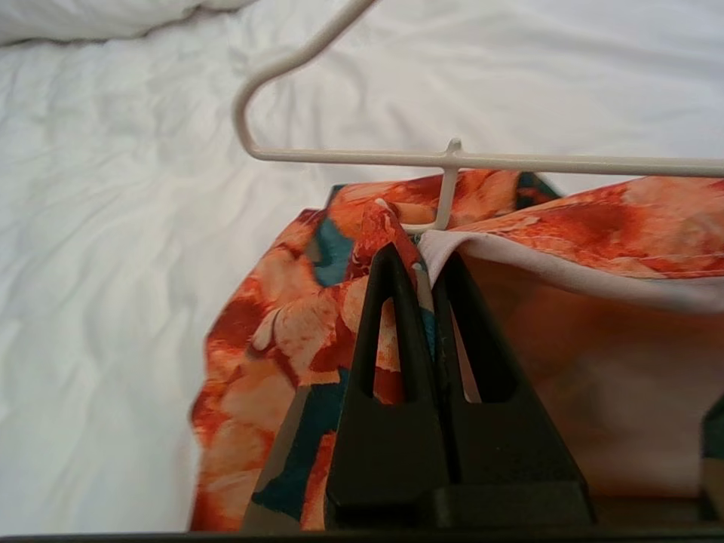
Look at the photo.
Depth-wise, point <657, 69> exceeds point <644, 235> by 17.8cm.
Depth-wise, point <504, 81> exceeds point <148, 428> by 10.1cm.
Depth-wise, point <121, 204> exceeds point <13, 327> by 6.7cm.
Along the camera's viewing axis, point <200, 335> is 30.0cm out.
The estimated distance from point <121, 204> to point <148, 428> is 22.4cm.
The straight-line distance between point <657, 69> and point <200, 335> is 35.1cm.
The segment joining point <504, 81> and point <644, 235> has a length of 25.7cm.
